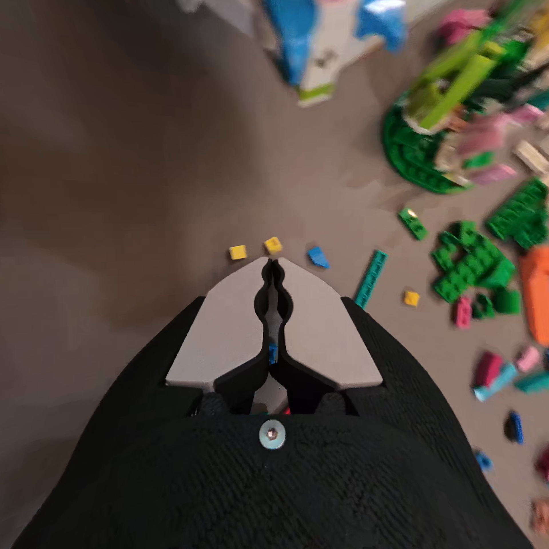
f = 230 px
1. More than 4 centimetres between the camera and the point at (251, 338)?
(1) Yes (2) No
1
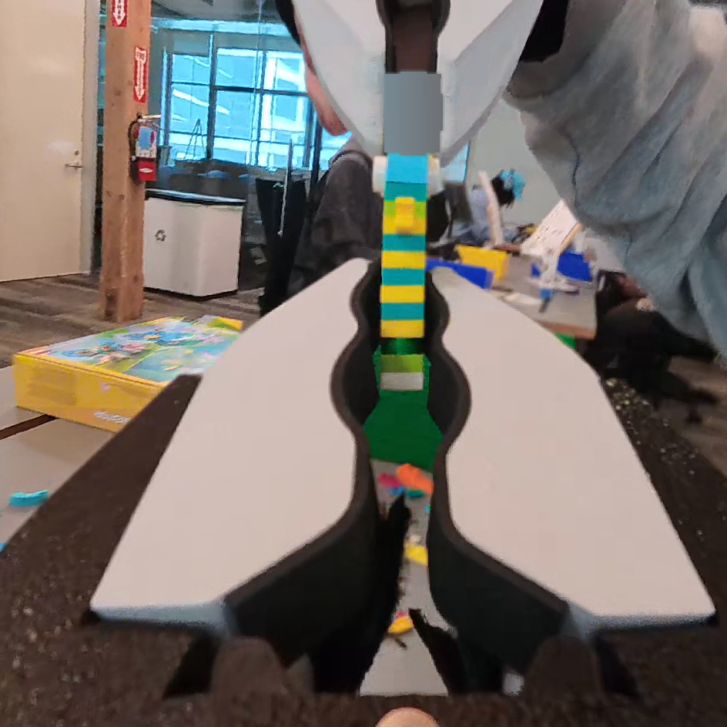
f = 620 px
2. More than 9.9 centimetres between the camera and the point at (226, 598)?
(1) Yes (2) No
2
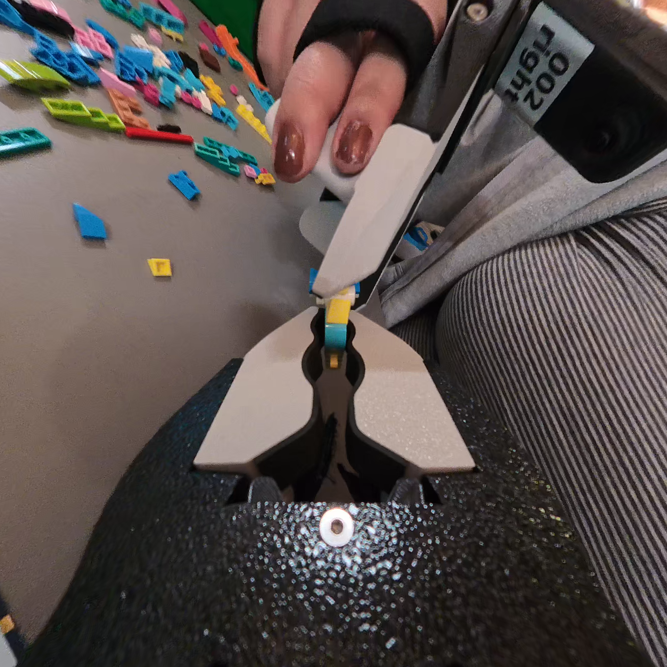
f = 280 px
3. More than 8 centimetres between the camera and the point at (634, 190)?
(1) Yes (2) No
1
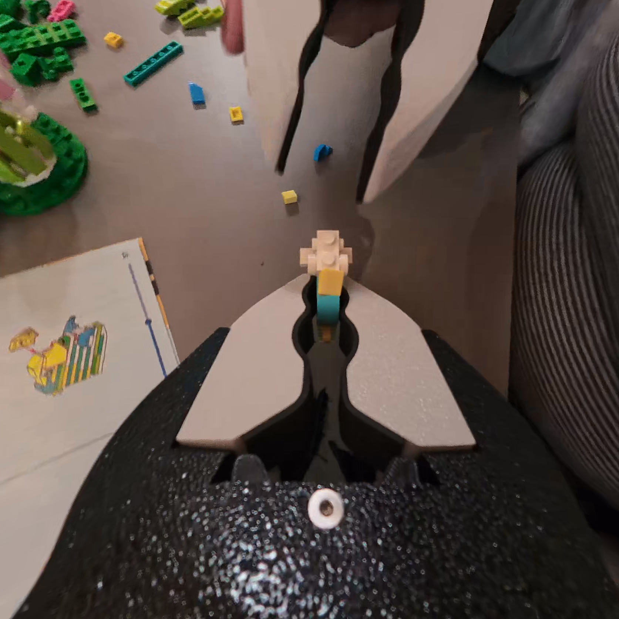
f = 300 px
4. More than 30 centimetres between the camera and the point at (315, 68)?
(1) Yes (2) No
2
